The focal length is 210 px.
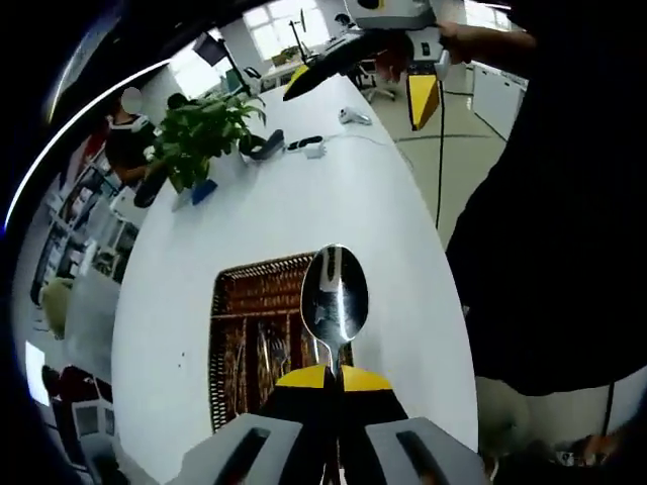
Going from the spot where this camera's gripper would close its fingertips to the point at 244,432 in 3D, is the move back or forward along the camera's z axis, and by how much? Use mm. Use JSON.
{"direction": "back", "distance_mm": 77}

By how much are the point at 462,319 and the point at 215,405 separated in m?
0.460

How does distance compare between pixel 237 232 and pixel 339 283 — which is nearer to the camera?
pixel 339 283

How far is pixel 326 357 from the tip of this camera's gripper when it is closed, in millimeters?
215

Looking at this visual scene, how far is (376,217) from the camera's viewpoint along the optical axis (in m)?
0.421

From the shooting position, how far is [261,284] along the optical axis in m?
0.405

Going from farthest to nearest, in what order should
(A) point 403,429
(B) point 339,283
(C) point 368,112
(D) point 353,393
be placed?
(C) point 368,112 > (B) point 339,283 > (D) point 353,393 > (A) point 403,429

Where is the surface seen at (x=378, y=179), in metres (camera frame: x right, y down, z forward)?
(0.100, -0.196, 0.470)

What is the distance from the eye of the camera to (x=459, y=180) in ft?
4.278

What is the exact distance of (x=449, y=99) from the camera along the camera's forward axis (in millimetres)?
1908

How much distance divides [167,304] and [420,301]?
0.630 m

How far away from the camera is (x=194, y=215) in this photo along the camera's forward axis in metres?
0.595

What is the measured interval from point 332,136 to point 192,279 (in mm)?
592

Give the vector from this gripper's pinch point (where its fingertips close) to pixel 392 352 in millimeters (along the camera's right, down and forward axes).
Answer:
(90, 88, 180)

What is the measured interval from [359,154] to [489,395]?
4.045ft

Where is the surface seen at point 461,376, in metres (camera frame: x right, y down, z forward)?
(0.196, 0.178, 0.258)

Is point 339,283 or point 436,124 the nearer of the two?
point 339,283

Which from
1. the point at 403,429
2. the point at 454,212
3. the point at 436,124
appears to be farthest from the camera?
the point at 436,124

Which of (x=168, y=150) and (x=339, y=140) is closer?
(x=168, y=150)

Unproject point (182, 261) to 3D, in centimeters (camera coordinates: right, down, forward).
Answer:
(-45.3, -0.5, 51.1)

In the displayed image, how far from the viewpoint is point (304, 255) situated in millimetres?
358

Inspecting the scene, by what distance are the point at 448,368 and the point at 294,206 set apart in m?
0.458

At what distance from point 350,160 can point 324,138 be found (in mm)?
167

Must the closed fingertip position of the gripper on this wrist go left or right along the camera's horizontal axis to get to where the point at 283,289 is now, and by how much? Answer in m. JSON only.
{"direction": "left", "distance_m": 0.096}

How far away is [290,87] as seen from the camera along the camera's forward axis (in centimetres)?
16.9

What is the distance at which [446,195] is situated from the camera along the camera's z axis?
1.276m

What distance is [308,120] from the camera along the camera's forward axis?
70.6cm
